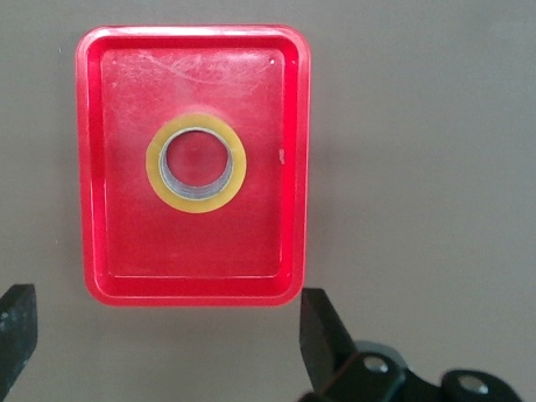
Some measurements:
> The tray near column 100, row 248 left of the gripper? Return a boolean.
True
> Is the gripper going to be short of the tray near column 100, row 248 even after moving 200 millimeters in the direction it points? Return a boolean.
True
